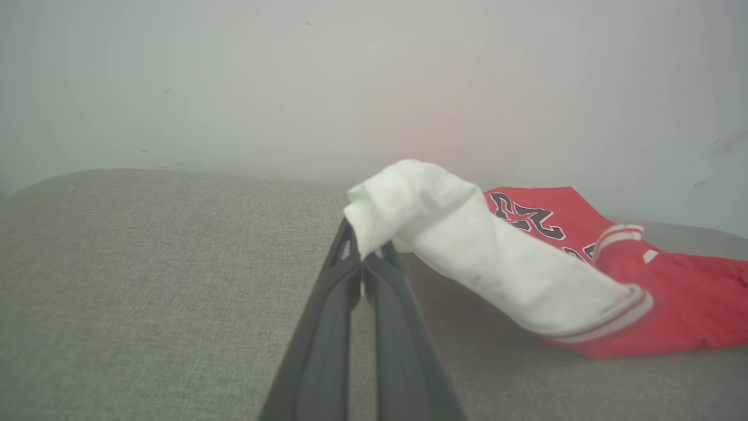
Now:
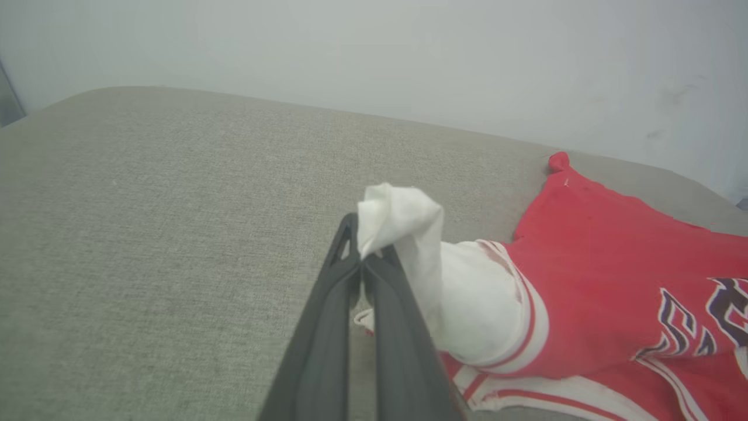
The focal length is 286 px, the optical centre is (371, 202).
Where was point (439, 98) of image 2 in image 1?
[471, 158]
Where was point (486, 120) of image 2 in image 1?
[525, 179]
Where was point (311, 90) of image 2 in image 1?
[322, 154]
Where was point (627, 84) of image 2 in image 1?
[684, 135]
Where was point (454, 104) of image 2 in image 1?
[489, 163]
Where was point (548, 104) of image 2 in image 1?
[596, 160]
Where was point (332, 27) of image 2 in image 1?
[347, 83]
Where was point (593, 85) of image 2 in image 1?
[647, 137]
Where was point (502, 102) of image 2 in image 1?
[544, 159]
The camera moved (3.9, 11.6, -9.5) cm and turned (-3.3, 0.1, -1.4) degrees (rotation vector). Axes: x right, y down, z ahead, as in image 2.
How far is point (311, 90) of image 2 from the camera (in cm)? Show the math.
Same point in image 1: (322, 154)
Lens distortion: small
With the camera's turn undone = (322, 154) rotated by (3.3, -0.1, 1.4) degrees = (322, 136)
Shift in y = 136 - 90 = 46 px
Pixels from centre = 136 - 202 = -66 px
Depth = (focal length * move down - pixels from centre * move ahead) / shift = (286 * 11.6 - (-66) * (-9.5)) / 46 = (3317.6 - 627) / 46 = 2690.6 / 46 = 58.5 cm
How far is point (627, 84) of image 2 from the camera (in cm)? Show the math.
Same point in image 1: (684, 135)
Lens distortion: too large to triangulate
Estimated depth ≈ 59.3 cm
